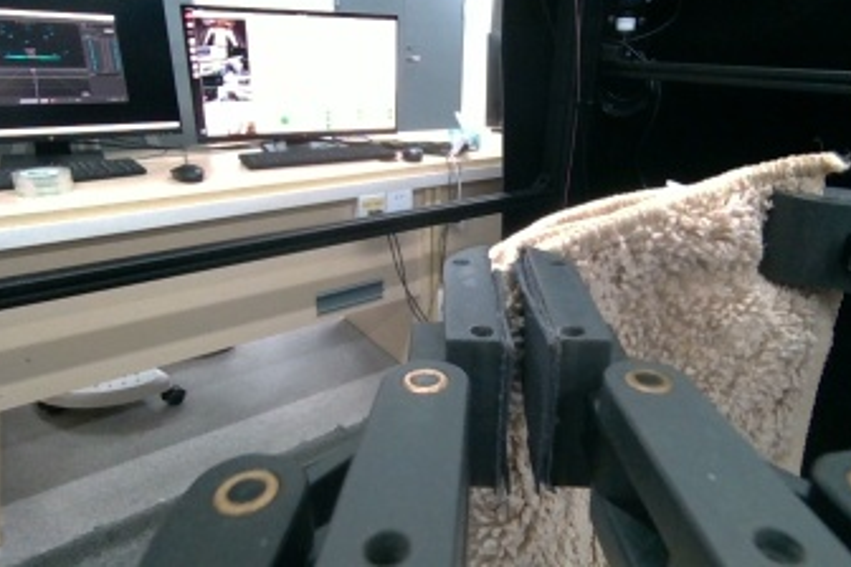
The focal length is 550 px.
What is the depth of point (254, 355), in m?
1.946
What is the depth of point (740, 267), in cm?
15.0
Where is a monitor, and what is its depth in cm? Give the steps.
Location: (289, 67)
Edges: (188, 73), (396, 73)
Size in the image = 396 - 188 = 208 px
Physical size ~ 61.3 cm
Depth = focal length * physical size / size in the image = 550 * 61.3 / 208 = 162.1 cm
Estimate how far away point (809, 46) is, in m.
1.020
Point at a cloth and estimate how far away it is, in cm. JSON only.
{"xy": [662, 244], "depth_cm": 13.2}
